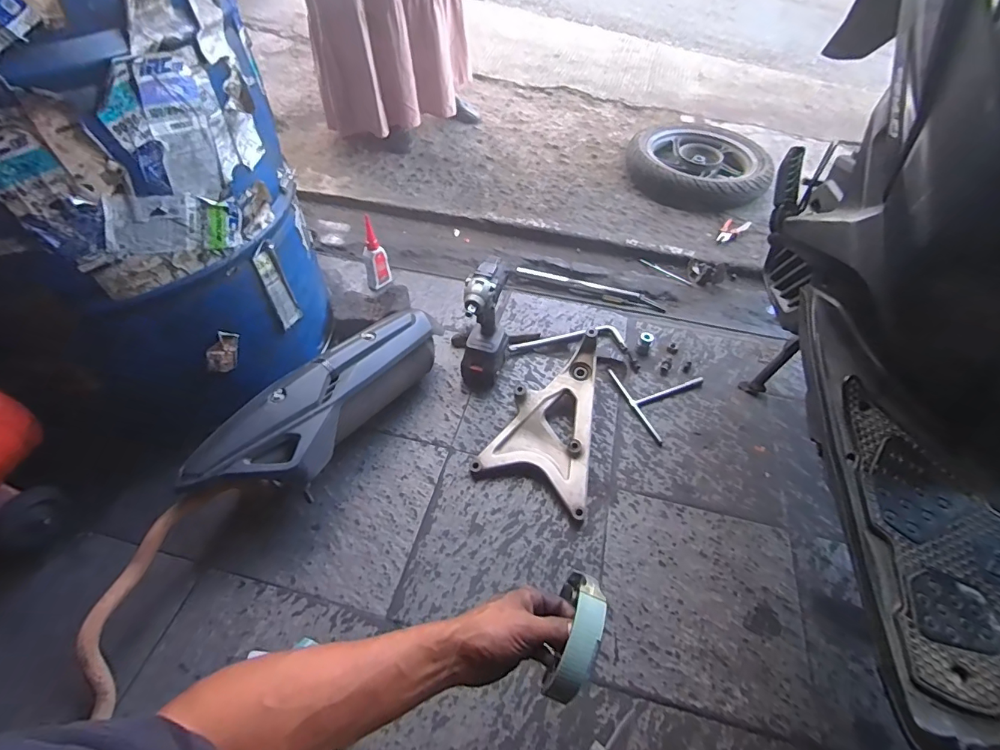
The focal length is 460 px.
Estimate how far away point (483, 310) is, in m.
0.85
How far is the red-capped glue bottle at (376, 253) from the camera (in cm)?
109.8
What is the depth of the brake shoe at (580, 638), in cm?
46.0
